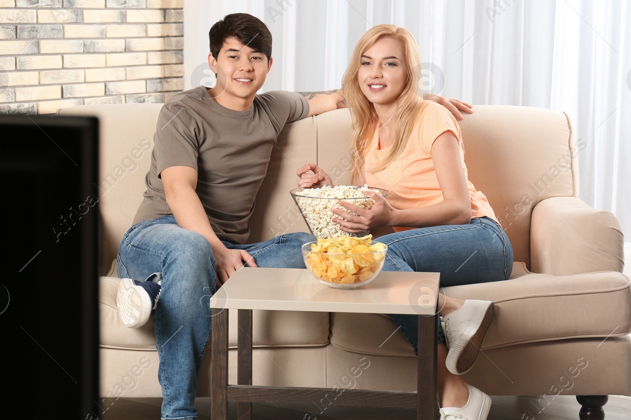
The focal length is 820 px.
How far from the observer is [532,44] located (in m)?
3.14

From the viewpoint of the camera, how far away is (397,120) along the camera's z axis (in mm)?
2273

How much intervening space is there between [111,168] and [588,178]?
178cm

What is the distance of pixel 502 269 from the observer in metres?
2.16

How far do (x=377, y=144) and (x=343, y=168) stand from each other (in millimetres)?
187

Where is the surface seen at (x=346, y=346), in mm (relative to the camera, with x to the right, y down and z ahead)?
(77, 340, 2044)

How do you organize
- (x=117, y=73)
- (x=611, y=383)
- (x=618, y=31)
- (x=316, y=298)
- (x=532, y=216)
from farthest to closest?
(x=117, y=73)
(x=618, y=31)
(x=532, y=216)
(x=611, y=383)
(x=316, y=298)

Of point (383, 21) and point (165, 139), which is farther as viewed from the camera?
point (383, 21)

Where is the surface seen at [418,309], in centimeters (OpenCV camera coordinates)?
(20, 19, 157)

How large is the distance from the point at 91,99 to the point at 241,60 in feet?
4.85

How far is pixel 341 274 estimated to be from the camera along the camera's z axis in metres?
1.68

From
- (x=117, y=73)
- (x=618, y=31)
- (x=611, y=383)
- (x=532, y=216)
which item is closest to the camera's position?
(x=611, y=383)

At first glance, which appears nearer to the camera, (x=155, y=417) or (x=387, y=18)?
(x=155, y=417)

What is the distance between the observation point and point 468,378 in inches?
78.8

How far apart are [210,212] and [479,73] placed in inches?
57.3

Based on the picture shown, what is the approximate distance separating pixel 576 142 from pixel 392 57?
1172 millimetres

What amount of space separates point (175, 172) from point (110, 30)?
1642 millimetres

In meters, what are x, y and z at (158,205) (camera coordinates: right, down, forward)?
(-0.43, -0.01, 2.27)

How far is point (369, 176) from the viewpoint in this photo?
2.32 meters

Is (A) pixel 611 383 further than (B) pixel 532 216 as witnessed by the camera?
No

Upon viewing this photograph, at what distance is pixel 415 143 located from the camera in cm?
225

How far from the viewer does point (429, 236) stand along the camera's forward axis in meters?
2.09

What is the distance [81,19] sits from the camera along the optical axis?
343cm
